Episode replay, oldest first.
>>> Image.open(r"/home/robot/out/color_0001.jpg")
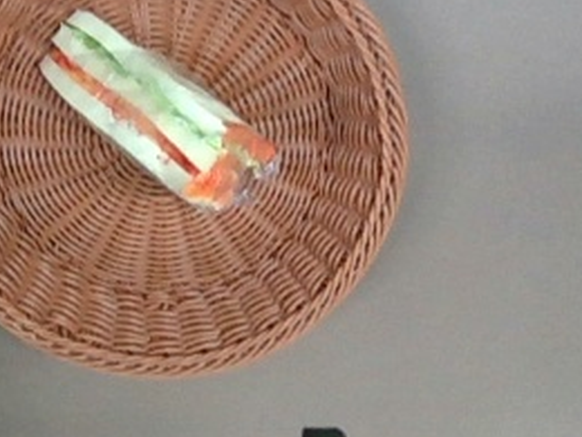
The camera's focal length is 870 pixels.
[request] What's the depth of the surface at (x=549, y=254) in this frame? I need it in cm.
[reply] Approx. 62.9 cm.
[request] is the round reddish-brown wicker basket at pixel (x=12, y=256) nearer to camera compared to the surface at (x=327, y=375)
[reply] Yes.
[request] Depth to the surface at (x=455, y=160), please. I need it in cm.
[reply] Approx. 59.7 cm.
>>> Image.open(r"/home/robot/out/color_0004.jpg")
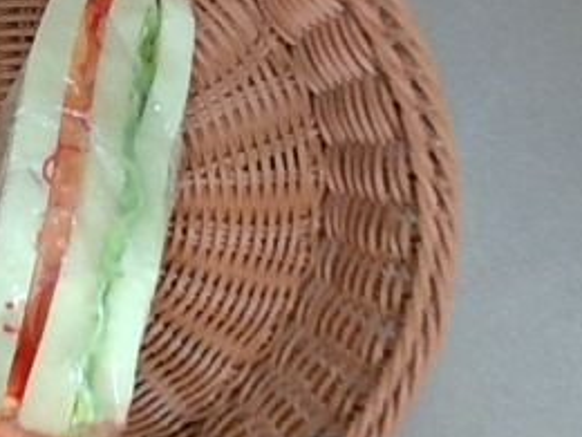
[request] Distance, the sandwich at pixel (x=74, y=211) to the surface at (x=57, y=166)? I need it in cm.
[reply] Approx. 1.5 cm.
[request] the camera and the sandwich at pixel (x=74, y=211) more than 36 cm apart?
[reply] No.
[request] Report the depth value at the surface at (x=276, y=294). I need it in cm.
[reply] Approx. 33.7 cm.
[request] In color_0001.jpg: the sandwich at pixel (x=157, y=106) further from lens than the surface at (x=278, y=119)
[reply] No.
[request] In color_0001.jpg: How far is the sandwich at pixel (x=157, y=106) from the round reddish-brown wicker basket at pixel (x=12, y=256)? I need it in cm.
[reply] Approx. 15.8 cm.
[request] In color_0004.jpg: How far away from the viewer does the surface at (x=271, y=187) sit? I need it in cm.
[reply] Approx. 32.2 cm.
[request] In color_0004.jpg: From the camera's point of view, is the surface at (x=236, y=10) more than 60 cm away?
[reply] No.
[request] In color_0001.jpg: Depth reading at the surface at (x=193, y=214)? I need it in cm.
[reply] Approx. 56.5 cm.
